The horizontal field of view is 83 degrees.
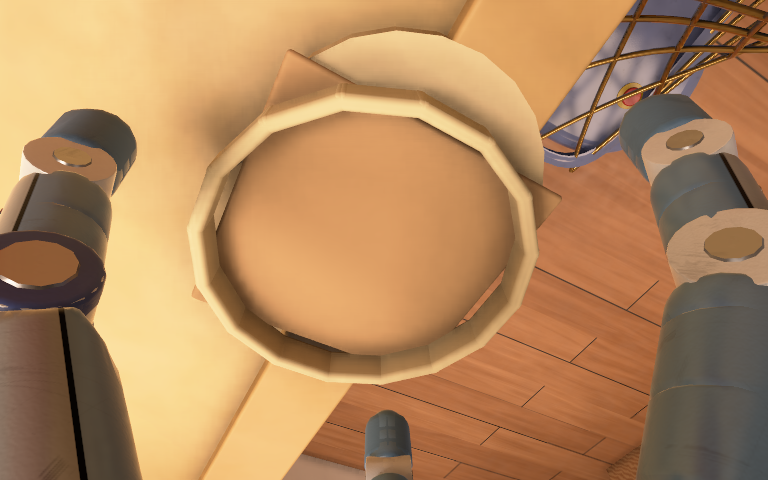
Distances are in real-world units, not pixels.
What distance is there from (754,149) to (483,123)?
1.393 metres

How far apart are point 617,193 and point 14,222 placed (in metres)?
1.335

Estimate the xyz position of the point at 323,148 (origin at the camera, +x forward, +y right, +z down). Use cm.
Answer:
(13.4, -1.9, -2.8)

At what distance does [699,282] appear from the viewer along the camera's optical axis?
0.064 meters

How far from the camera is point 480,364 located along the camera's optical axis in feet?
5.085

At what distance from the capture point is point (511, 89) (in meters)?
0.130

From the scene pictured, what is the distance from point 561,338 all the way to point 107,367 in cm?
160.5

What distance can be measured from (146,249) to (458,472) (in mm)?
2076

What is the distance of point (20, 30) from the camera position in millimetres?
127

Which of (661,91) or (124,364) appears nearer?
(124,364)

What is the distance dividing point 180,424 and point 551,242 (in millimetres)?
1215

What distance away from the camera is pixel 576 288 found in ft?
4.507

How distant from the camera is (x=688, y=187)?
80 mm

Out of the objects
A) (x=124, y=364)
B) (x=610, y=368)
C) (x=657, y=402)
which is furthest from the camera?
(x=610, y=368)

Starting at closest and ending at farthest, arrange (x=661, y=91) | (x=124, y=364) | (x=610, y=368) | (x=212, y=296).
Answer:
(x=212, y=296) < (x=124, y=364) < (x=661, y=91) < (x=610, y=368)

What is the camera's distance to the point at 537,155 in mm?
142

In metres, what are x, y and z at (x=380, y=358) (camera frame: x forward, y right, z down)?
(0.182, -0.001, 0.050)

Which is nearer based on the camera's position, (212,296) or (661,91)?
(212,296)

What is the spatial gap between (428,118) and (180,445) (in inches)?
8.88

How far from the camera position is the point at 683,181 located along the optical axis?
0.082 metres

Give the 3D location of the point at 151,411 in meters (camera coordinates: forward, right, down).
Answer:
(0.221, -0.119, 0.088)

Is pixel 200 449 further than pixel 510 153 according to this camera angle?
Yes

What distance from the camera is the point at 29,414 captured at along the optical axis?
50 millimetres
